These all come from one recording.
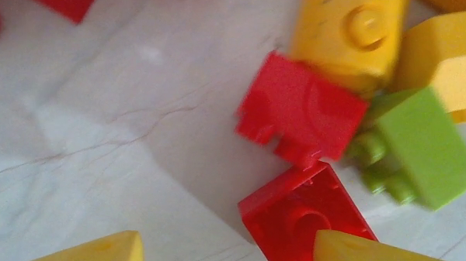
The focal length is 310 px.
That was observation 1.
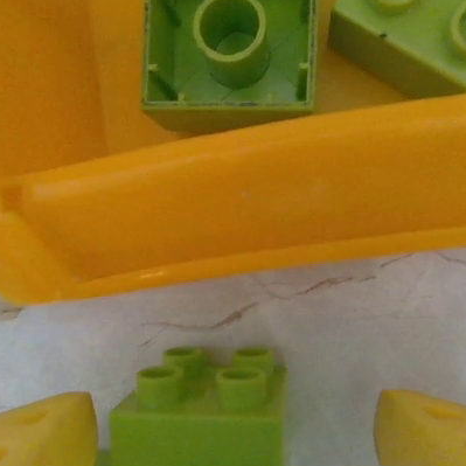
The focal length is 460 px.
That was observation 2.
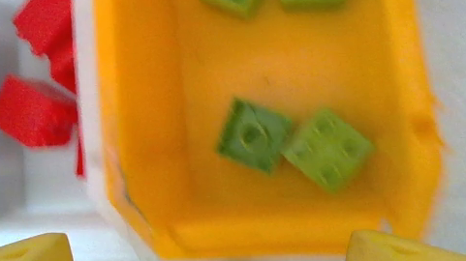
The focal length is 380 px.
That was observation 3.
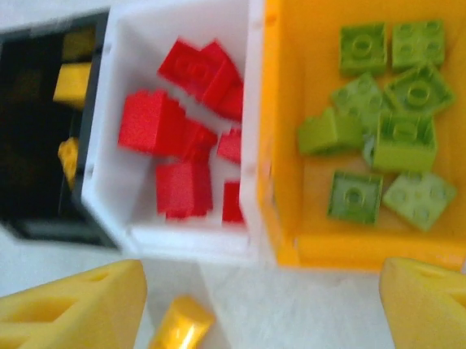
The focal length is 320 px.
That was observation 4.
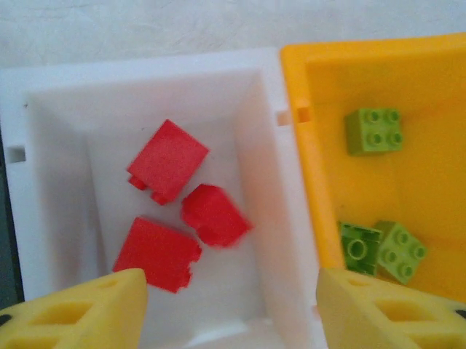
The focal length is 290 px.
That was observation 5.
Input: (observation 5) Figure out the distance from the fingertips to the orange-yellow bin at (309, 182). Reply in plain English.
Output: From the fingertips, the distance to the orange-yellow bin at (309, 182) comes to 2.4 inches.
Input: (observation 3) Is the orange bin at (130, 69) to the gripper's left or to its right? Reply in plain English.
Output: The orange bin at (130, 69) lies to the gripper's left.
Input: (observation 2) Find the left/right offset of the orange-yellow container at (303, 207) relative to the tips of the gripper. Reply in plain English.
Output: Taken left-right from the claw, the orange-yellow container at (303, 207) is located 0.4 inches right.
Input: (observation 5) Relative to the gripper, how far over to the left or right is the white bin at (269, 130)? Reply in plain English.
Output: The sideways correction needed to align the end effector with the white bin at (269, 130) is 0.7 inches right.
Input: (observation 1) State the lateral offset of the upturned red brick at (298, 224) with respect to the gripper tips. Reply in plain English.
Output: Measured left/right from the fingertips, the upturned red brick at (298, 224) sits 0.9 inches right.
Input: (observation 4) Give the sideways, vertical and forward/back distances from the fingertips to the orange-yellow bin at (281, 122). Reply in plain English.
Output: In the tool frame, the orange-yellow bin at (281, 122) is offset from the fingertips by 0.5 inches right, 0.4 inches up and 4.0 inches forward.
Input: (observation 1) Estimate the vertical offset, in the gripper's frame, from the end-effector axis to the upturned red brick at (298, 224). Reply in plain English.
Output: The gripper's vertical error to the upturned red brick at (298, 224), expressed in its own frame, is 0.2 inches up.
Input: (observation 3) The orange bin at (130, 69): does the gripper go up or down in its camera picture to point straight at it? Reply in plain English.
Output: For pointing at the orange bin at (130, 69), the required shift in the wrist image is up.
